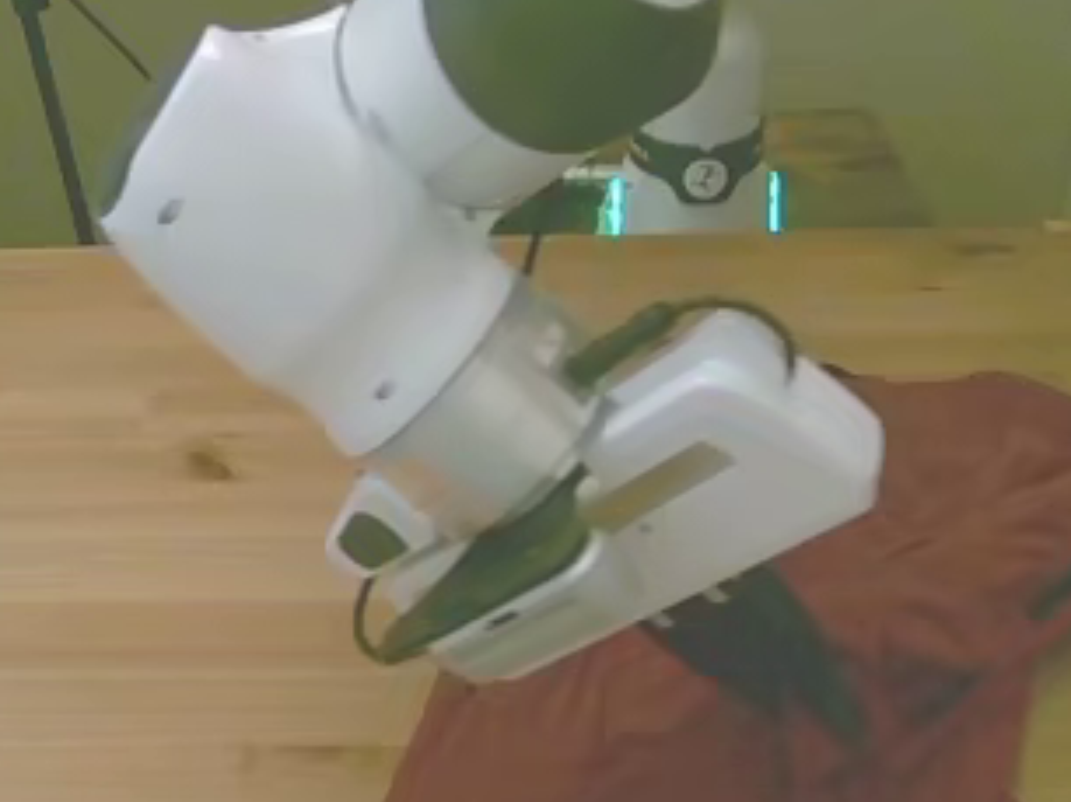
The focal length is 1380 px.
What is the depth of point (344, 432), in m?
0.461
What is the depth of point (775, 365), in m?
0.432
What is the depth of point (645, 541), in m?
0.480
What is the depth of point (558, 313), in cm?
46.4
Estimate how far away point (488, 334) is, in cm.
44.0
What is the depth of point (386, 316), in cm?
43.2
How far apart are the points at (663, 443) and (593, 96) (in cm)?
11.3
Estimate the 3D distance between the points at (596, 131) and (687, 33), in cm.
4.2
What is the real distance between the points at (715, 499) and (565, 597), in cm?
8.4
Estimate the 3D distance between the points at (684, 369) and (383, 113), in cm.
13.3
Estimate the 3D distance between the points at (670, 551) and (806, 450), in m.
0.072
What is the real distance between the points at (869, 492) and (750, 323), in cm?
6.7
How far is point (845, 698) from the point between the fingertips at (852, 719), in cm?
2.0
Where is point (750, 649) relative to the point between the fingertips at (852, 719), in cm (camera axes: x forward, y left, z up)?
-2.6, 4.4, 3.3
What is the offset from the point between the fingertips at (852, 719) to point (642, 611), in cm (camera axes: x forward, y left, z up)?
-3.2, 8.5, 4.8
